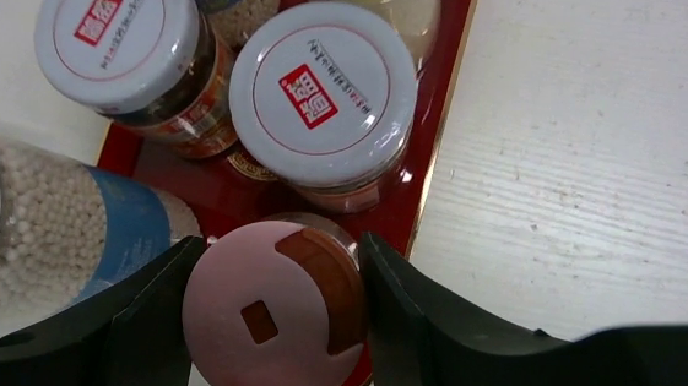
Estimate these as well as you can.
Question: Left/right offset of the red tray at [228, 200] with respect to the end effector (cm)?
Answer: 3.0 centimetres to the left

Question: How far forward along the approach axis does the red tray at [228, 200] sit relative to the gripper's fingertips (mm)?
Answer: ~75 millimetres

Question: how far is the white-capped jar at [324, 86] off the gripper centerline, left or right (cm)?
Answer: 1.4 centimetres to the right

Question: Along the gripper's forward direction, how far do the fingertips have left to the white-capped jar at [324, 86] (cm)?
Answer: ~4.1 centimetres

